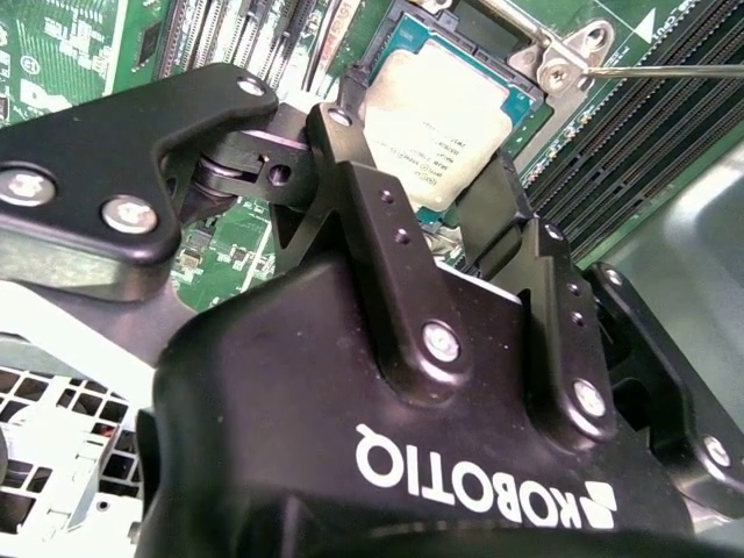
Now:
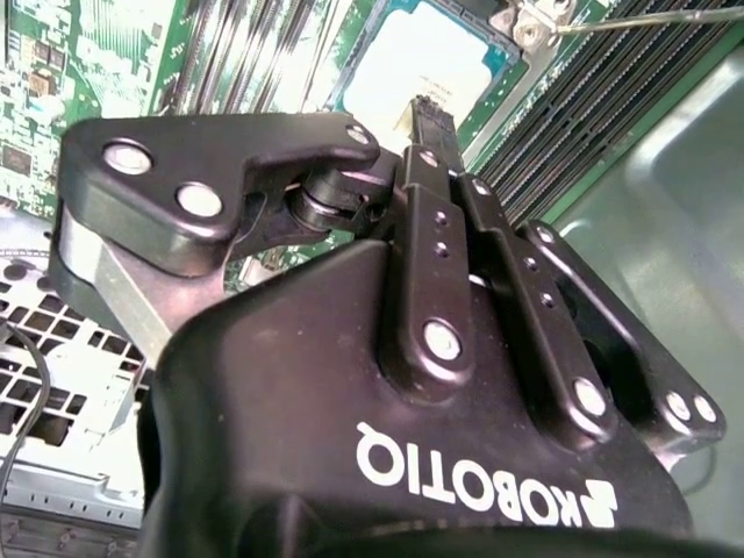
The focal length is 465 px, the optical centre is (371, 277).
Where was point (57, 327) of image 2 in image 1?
[22, 386]
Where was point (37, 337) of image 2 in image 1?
[0, 400]
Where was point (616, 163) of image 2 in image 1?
[652, 215]
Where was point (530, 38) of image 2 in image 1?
[557, 81]
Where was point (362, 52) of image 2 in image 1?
[356, 98]
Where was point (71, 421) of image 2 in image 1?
[32, 501]
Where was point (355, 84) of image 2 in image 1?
hidden
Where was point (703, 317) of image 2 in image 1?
out of view
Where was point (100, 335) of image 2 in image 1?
[71, 393]
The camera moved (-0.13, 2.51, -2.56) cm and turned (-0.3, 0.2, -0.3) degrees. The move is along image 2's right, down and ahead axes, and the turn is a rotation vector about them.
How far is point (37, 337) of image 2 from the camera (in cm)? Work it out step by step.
Match in image 1: (0, 400)
Lens distortion: small
Corrected for the turn = (0, 400) rotated by (0.3, -0.2, 0.3) degrees = (-3, 396)
Parallax in y = 396 - 337 = 59 px
Pixels from centre = 396 - 277 = 119 px
Depth = (focal length · move down - pixels from centre · move ahead) / parallax = (465 · 2.51 - 119 · (-2.56)) / 59 = (1167.15 - (-304.64)) / 59 = 1471.79 / 59 = 24.9 cm
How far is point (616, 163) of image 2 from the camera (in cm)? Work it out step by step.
Match in image 1: (652, 215)
Lens distortion: small
Corrected for the turn = (652, 215) rotated by (0.3, -0.2, 0.3) degrees = (650, 214)
Parallax in y = 214 - 163 = 51 px
Pixels from centre = 214 - 277 = -63 px
Depth = (focal length · move down - pixels from centre · move ahead) / parallax = (465 · 2.51 - (-63) · (-2.56)) / 51 = (1167.15 - 161.28) / 51 = 1005.87 / 51 = 19.7 cm
